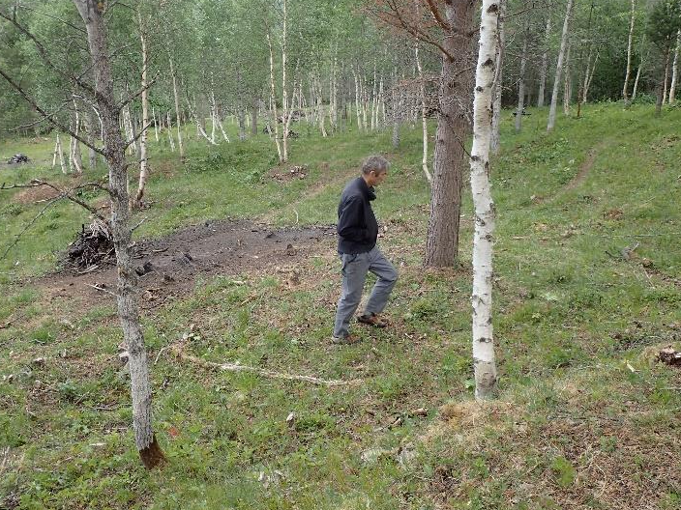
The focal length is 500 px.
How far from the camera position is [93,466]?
5.69 m

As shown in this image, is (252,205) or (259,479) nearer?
(259,479)

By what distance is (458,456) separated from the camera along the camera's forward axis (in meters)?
4.20

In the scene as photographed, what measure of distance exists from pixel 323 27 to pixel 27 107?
17097 millimetres

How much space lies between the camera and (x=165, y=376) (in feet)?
25.4

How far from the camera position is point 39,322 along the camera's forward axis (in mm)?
10203

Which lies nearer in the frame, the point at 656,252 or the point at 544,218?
the point at 656,252

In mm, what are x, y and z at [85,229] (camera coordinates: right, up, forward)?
(-7234, 725, 13831)

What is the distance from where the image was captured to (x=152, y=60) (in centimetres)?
2343

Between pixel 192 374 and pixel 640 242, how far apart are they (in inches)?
374

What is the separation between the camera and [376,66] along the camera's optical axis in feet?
110

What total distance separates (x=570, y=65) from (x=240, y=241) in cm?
2875

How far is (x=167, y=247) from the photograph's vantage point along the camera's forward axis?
14591 mm

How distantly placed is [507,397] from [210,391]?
4.13 metres

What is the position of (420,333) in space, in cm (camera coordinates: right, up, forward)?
(119, -120, 762)

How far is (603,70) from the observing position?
41.5 meters

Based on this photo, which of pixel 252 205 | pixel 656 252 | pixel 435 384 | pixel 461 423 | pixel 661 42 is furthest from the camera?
pixel 661 42

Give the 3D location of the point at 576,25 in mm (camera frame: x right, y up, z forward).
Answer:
(13336, 13050, 29859)

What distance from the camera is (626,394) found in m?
4.82

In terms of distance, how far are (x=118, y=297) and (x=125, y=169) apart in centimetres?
129

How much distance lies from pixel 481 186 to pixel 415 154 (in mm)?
20700

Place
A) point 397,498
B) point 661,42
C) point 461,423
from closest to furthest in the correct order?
point 397,498 < point 461,423 < point 661,42
